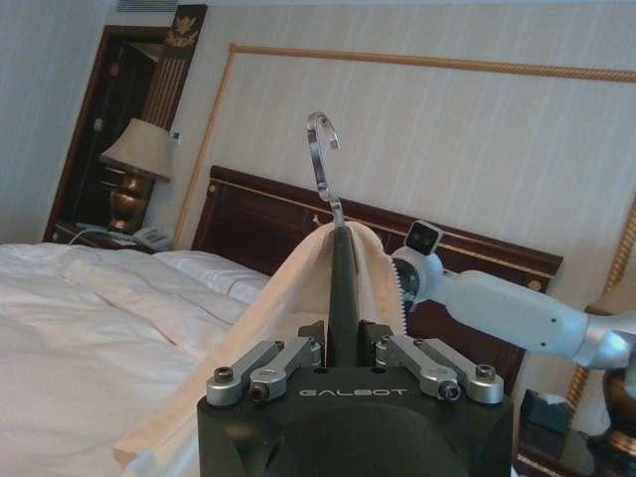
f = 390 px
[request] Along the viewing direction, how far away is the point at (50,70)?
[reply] The depth at the point at (50,70) is 2.96m.
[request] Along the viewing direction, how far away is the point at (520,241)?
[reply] The depth at the point at (520,241) is 1.66m.
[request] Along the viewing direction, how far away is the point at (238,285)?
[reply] The depth at the point at (238,285) is 1.79m.
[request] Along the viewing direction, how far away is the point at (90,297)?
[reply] The depth at the point at (90,297) is 1.18m.
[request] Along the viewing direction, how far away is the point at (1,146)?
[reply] The depth at the point at (1,146) is 2.84m.
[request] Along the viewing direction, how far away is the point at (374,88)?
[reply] The depth at the point at (374,88) is 2.05m.
